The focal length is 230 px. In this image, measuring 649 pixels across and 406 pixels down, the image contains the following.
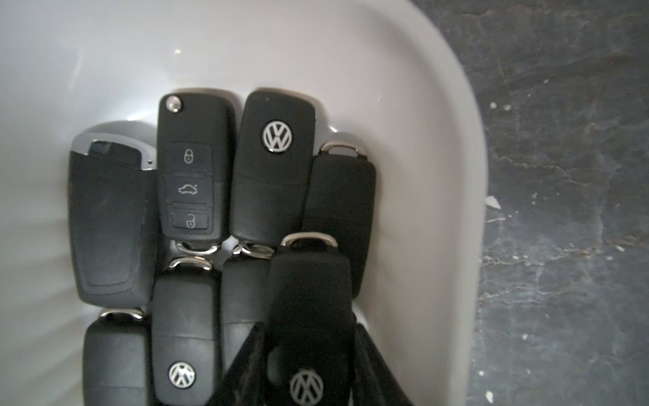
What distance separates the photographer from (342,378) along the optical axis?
80mm

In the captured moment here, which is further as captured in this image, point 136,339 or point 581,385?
point 581,385

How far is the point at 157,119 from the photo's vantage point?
10.7cm

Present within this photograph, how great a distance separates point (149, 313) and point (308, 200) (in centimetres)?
9.4

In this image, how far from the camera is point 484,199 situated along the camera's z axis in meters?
0.121

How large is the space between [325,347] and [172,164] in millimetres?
93

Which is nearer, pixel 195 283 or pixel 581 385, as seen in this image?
pixel 195 283

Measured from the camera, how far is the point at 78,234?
101 mm

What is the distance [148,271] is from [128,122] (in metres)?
0.065

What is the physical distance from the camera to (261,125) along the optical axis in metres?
0.095

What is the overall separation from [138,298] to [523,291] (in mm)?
199

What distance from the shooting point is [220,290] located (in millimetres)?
107

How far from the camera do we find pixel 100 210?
100 millimetres

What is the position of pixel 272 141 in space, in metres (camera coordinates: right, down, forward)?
(-0.017, -0.024, 0.096)

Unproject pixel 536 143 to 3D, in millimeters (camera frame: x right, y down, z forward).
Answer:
(117, -29, 118)

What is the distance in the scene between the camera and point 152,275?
0.108 meters

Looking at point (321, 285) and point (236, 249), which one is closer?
point (321, 285)

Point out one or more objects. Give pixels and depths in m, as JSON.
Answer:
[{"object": "black car key", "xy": [309, 298], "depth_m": 0.087}]
